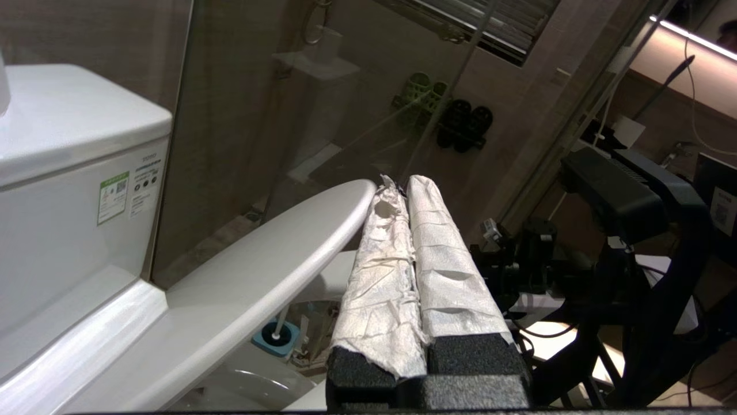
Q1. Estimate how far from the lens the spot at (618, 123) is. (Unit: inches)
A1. About 50.2 inches.

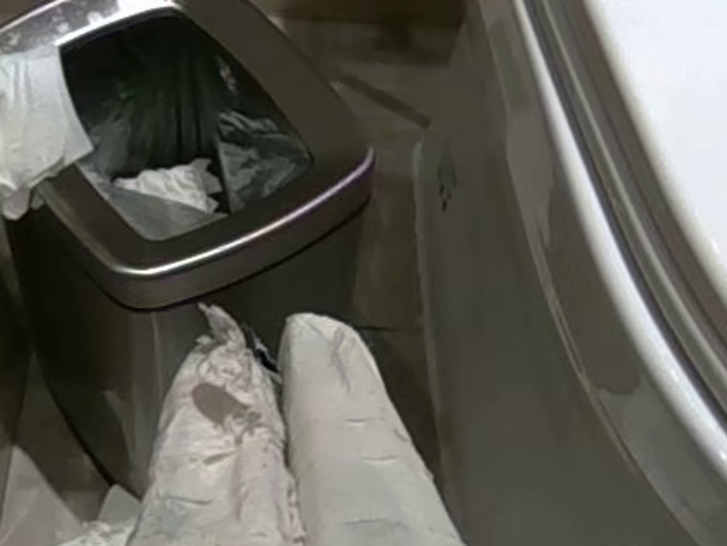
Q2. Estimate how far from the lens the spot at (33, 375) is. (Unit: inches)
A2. About 33.0 inches.

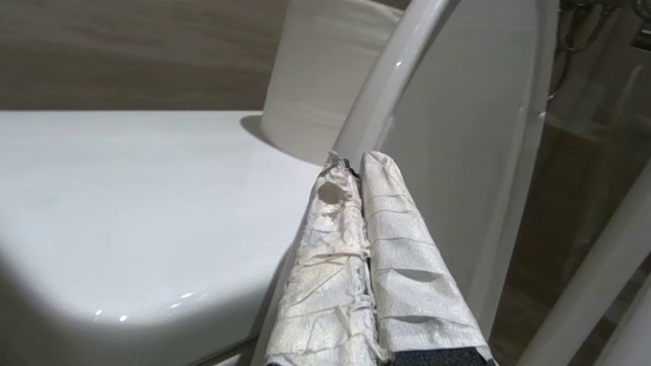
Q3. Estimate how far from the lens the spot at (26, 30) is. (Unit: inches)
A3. About 12.1 inches.

